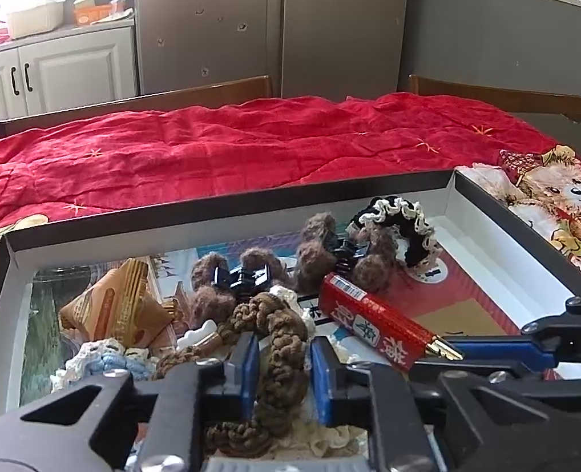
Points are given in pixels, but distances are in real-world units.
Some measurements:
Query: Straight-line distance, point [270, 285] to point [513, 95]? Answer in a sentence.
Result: The vector from point [270, 285] to point [513, 95] has a length of 78.3 cm.
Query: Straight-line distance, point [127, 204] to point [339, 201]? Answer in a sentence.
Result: The vector from point [127, 204] to point [339, 201] has a length of 17.0 cm.
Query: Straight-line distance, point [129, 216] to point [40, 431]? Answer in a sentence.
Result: The vector from point [129, 216] to point [40, 431] has a length of 19.3 cm.
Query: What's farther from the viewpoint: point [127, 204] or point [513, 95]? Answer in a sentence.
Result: Comparing how far point [127, 204] and point [513, 95] are from the camera, the farther is point [513, 95].
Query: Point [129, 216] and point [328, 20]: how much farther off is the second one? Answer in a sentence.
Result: Along the depth axis, point [328, 20] lies beyond point [129, 216] by 103.4 cm.
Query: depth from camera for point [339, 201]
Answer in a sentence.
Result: The camera sees point [339, 201] at a depth of 28.4 cm.
